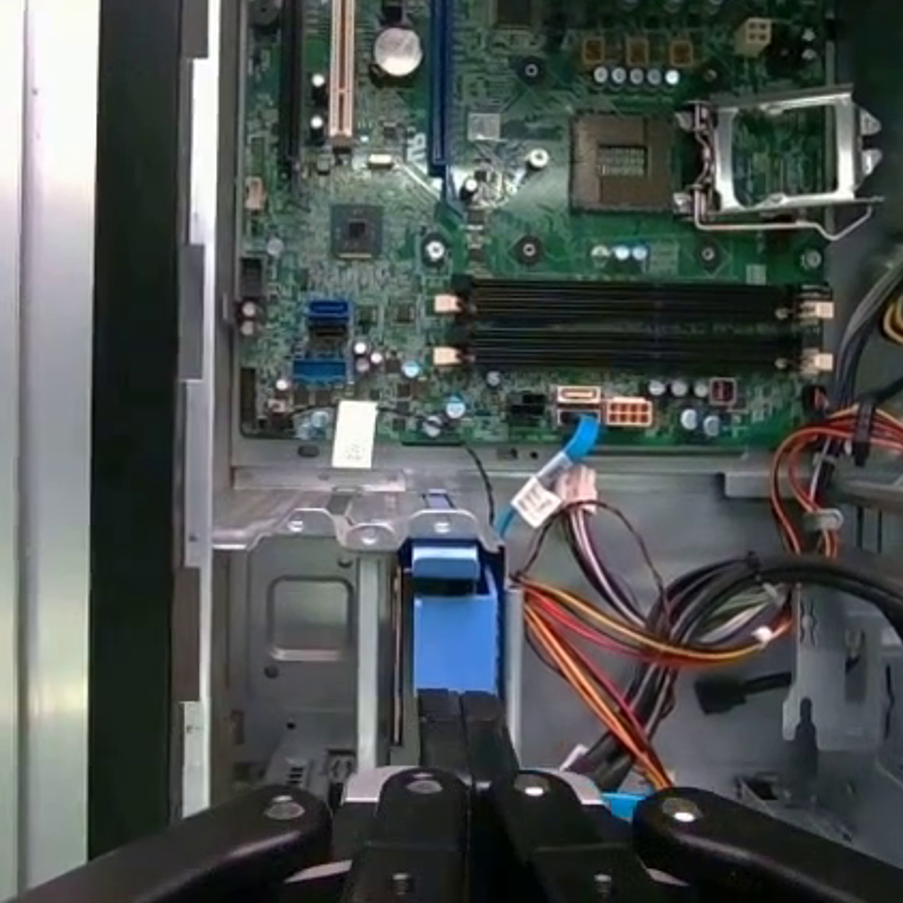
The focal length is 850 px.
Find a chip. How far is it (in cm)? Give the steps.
Position in the image: (623, 153)
Opposite edges: (574, 161), (671, 165)
Apparent size = sqrt((671 - 574)^2 + (165 - 161)^2) = 97 px
Physical size: about 4.0 cm
Depth = focal length * physical size / apparent size = 850 * 4.0 / 97 = 35.1 cm
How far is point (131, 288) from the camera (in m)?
0.19
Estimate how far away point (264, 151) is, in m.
0.35
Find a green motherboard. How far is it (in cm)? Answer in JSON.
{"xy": [479, 50], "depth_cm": 35.2}
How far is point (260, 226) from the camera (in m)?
0.35
